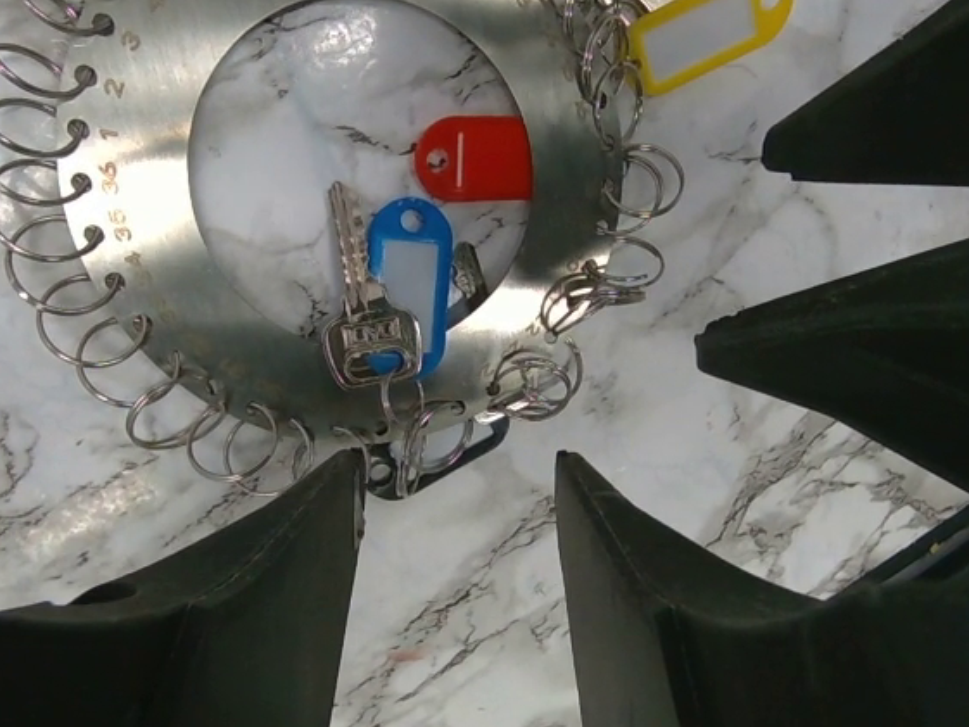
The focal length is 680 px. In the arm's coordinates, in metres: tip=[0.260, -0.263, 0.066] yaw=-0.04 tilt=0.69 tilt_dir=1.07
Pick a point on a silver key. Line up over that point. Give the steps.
Silver key: at (372, 328)
Where the gripper would land: (405, 405)
Gap right in the image ≈ -0.009 m
Gap up in the image ≈ 0.024 m
Image right, in the arm's axes = (cos(yaw), sin(yaw)) = (cos(-0.04), sin(-0.04)) = (0.999, -0.040)
Image up, in the arm's axes = (-sin(yaw), cos(yaw)) = (0.040, 0.999)
Move = gap right × image right + gap up × image up = -0.009 × (0.999, -0.040) + 0.024 × (0.040, 0.999) = (-0.008, 0.024) m
New position = tip + move = (0.260, -0.263) + (-0.008, 0.024) = (0.252, -0.239) m
Length of the move = √((-0.008)² + 0.024²) = 0.025 m
Lined up to begin with (within 0.02 m)? 0.025 ≥ 0.02, so no
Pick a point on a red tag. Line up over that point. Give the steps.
Red tag: at (472, 158)
Where the gripper would land: (405, 405)
Gap right in the image ≈ 0.019 m
Gap up in the image ≈ 0.068 m
Image right, in the arm's axes = (cos(yaw), sin(yaw)) = (cos(-0.04), sin(-0.04)) = (0.999, -0.040)
Image up, in the arm's axes = (-sin(yaw), cos(yaw)) = (0.040, 0.999)
Move = gap right × image right + gap up × image up = 0.019 × (0.999, -0.040) + 0.068 × (0.040, 0.999) = (0.022, 0.067) m
New position = tip + move = (0.260, -0.263) + (0.022, 0.067) = (0.282, -0.196) m
Length of the move = √(0.022² + 0.067²) = 0.071 m
Lined up to begin with (within 0.02 m)? 0.071 ≥ 0.02, so no
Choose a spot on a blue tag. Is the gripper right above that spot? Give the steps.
Blue tag: at (410, 235)
Where the gripper would land: (405, 405)
Gap right in the image ≈ 0.003 m
Gap up in the image ≈ 0.048 m
Image right, in the arm's axes = (cos(yaw), sin(yaw)) = (cos(-0.04), sin(-0.04)) = (0.999, -0.040)
Image up, in the arm's axes = (-sin(yaw), cos(yaw)) = (0.040, 0.999)
Move = gap right × image right + gap up × image up = 0.003 × (0.999, -0.040) + 0.048 × (0.040, 0.999) = (0.005, 0.048) m
New position = tip + move = (0.260, -0.263) + (0.005, 0.048) = (0.265, -0.215) m
Length of the move = √(0.005² + 0.048²) = 0.048 m
Lined up (within 0.02 m)? 0.048 ≥ 0.02, so no
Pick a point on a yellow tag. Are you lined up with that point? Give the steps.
Yellow tag: at (736, 14)
Where the gripper would land: (405, 405)
Gap right in the image ≈ 0.092 m
Gap up in the image ≈ 0.106 m
Image right, in the arm's axes = (cos(yaw), sin(yaw)) = (cos(-0.04), sin(-0.04)) = (0.999, -0.040)
Image up, in the arm's axes = (-sin(yaw), cos(yaw)) = (0.040, 0.999)
Move = gap right × image right + gap up × image up = 0.092 × (0.999, -0.040) + 0.106 × (0.040, 0.999) = (0.096, 0.102) m
New position = tip + move = (0.260, -0.263) + (0.096, 0.102) = (0.356, -0.161) m
Length of the move = √(0.096² + 0.102²) = 0.140 m
Lined up (within 0.02 m)? 0.140 ≥ 0.02, so no
